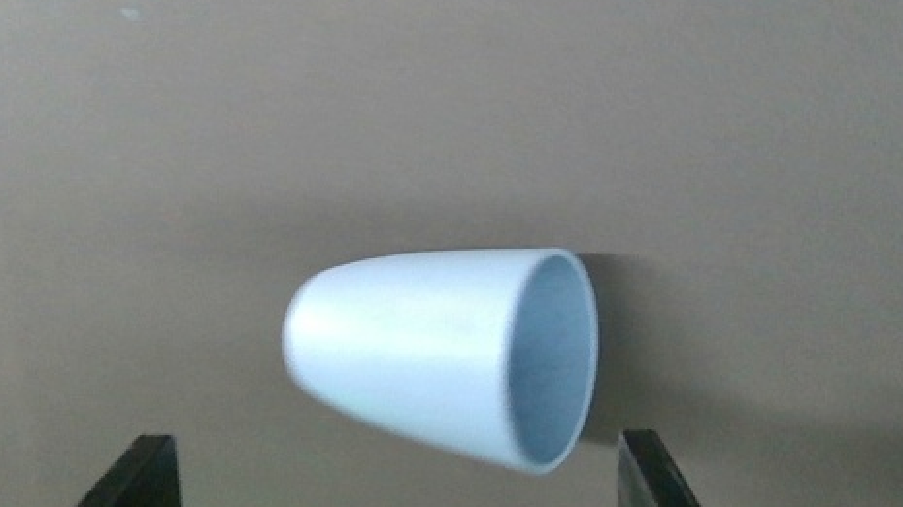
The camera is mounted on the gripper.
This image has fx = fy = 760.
The cup at pixel (463, 352), relative to the gripper: left side or right side?
right
how far till the fingertips are even with the cup at pixel (463, 352)
(in mm) Leave out the unit.
82
